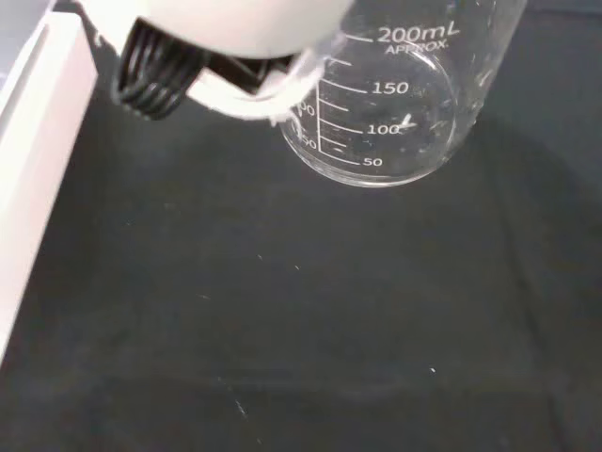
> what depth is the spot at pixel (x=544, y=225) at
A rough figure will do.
33 centimetres
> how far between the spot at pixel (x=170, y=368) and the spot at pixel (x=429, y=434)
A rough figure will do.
13 centimetres
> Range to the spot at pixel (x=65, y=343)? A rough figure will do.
29 centimetres
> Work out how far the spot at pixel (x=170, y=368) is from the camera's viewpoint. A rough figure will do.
29 centimetres
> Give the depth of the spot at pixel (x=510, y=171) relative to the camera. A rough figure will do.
35 centimetres
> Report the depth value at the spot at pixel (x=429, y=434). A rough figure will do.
27 centimetres
